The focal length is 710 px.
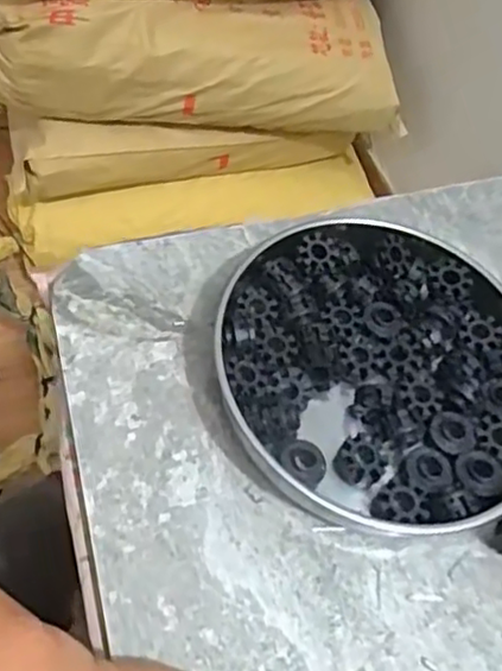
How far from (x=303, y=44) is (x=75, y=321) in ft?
2.744

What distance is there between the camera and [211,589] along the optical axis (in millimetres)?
284

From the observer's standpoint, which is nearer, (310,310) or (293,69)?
(310,310)

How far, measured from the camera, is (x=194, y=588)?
28.3 cm

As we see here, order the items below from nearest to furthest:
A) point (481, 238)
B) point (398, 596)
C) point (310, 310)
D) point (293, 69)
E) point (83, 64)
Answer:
point (398, 596), point (310, 310), point (481, 238), point (83, 64), point (293, 69)

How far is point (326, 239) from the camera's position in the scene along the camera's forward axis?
33.9 centimetres

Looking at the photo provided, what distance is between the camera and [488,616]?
297 millimetres

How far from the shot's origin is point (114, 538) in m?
0.288

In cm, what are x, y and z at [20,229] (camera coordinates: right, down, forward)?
(-38.7, -17.6, 115.3)

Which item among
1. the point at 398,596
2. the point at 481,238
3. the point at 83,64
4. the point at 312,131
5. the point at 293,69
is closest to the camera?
the point at 398,596

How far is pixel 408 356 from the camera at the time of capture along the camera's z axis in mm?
331

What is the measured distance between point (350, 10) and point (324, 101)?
0.193m

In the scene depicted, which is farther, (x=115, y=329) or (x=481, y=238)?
(x=481, y=238)

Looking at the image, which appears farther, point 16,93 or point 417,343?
point 16,93

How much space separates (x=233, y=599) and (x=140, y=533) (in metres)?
0.041

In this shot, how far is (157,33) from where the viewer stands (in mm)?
931

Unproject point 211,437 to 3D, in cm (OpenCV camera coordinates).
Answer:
(-1.8, 4.1, 31.3)

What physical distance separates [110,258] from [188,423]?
94 mm

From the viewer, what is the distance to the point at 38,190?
1.061 meters

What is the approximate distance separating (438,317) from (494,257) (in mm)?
69

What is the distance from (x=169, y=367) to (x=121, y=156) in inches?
32.01

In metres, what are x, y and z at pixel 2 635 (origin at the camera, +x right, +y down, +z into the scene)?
(-0.078, 0.091, 0.235)

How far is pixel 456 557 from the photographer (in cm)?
30.4
